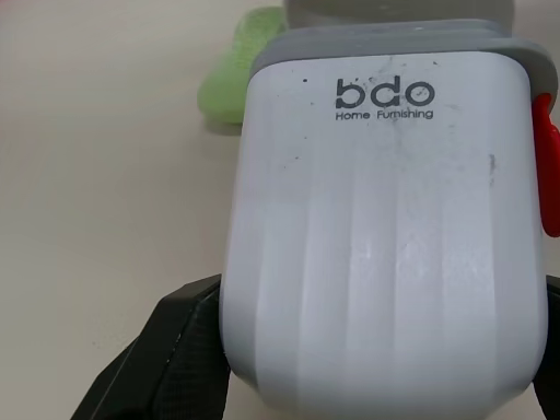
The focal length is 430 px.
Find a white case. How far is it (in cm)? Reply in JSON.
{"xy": [384, 313], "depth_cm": 7.0}
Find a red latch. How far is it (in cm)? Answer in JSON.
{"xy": [557, 189], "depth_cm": 9.1}
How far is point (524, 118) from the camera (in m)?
0.083
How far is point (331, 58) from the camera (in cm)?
8.6
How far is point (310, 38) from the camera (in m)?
0.088
